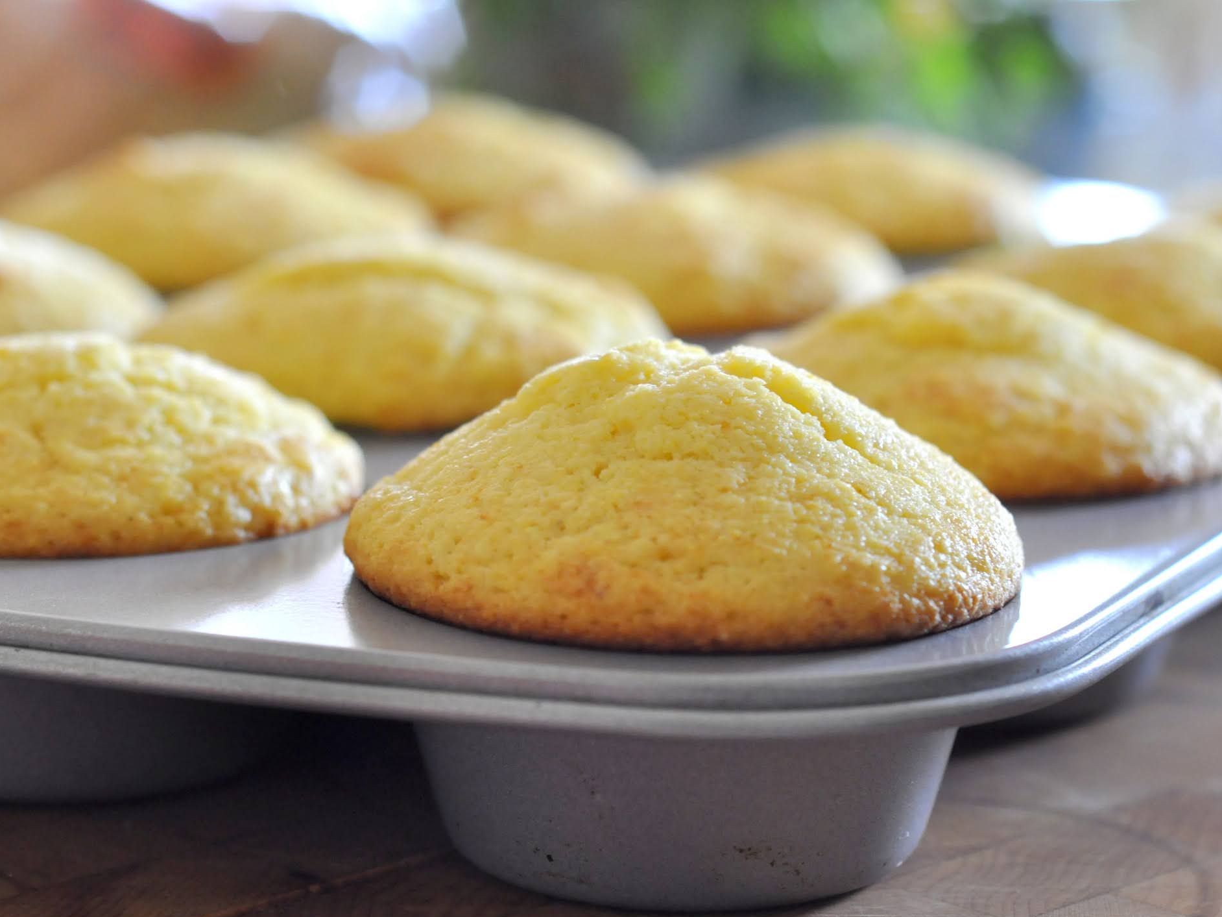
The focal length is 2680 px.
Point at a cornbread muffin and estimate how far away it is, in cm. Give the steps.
Pixel: (685, 514)
Opposite edges: (359, 505), (1012, 524)
Span in pixels = √((1012 - 359)² + (524 - 505)²) = 653 px
Actual span ≈ 7.8 cm
Distance = focal length · actual span / span in pixels = 2680 · 7.8 / 653 = 32.0 cm
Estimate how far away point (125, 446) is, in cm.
36.3
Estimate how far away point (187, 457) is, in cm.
36.5
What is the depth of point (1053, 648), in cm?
30.7
